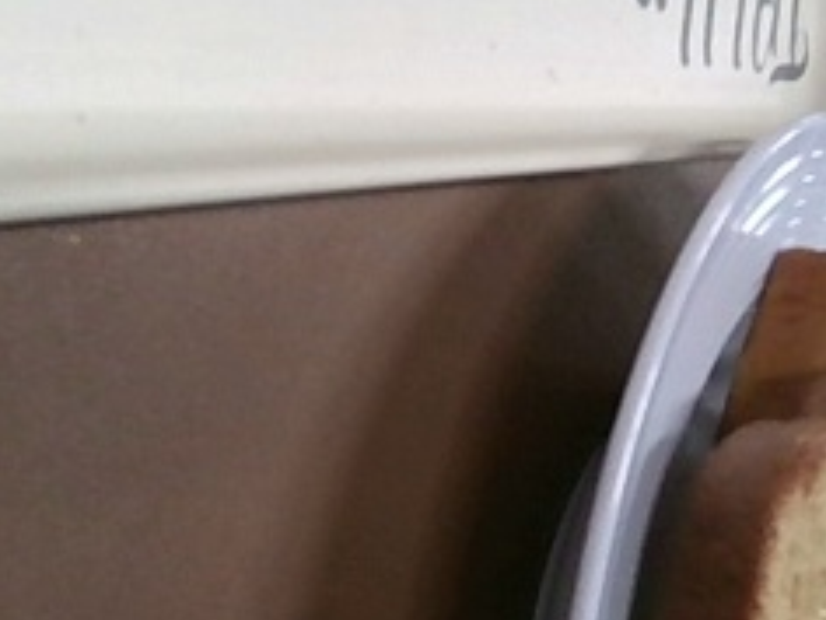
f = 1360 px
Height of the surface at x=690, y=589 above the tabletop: 0.040 meters
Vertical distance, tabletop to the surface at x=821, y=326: 0.040 meters
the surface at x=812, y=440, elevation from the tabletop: 0.051 meters
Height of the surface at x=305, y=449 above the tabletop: 0.000 meters
